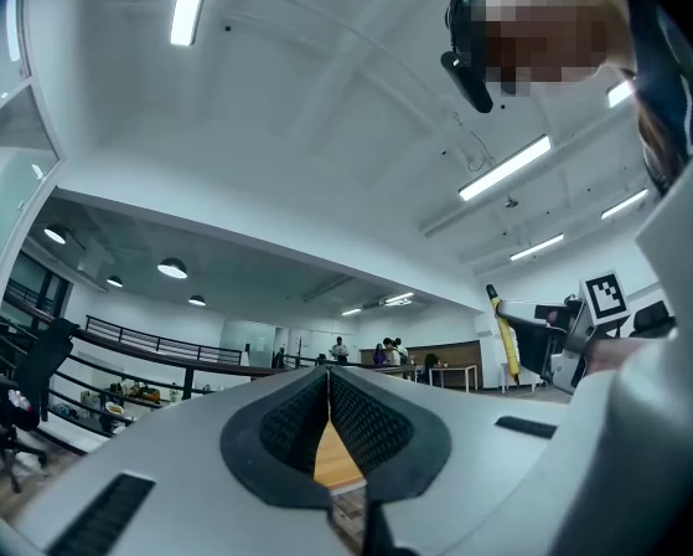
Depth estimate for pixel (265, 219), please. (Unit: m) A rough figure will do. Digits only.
1.79
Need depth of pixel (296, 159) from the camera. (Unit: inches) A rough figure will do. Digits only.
93
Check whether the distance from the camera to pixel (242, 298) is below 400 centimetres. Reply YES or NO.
NO
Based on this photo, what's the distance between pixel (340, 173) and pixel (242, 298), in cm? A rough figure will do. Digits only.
588
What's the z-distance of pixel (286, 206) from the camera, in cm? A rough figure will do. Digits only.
200
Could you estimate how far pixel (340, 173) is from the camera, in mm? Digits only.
2794
